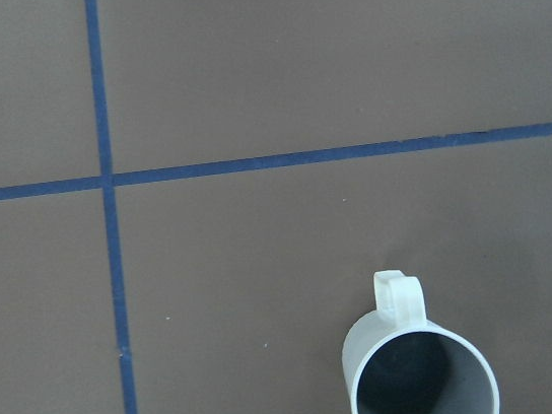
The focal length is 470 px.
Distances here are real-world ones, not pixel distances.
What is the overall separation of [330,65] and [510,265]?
21.7cm

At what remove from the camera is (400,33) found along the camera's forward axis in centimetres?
38.5

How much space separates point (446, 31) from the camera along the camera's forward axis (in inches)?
15.03

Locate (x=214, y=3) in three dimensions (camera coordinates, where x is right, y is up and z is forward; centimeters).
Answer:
(-5.2, 17.3, 40.0)

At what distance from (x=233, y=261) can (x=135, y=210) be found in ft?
0.307

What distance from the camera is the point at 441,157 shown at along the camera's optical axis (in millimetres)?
378

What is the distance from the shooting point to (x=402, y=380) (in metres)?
0.365

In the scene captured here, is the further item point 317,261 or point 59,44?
point 59,44

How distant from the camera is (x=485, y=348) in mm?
369

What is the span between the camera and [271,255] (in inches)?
15.25

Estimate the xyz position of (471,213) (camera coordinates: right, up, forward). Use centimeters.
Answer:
(15.6, -0.5, 37.5)

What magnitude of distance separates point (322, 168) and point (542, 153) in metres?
0.176

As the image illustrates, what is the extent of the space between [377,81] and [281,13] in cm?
9.9

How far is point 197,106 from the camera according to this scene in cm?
39.8

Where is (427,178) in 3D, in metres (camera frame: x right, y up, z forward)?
(0.123, 0.023, 0.379)

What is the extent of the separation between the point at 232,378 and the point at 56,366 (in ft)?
0.487

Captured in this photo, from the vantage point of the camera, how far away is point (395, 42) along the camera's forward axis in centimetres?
38.5

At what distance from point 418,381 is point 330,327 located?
0.255ft

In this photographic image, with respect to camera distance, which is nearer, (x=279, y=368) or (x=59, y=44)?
(x=279, y=368)

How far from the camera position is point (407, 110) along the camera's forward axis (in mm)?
382
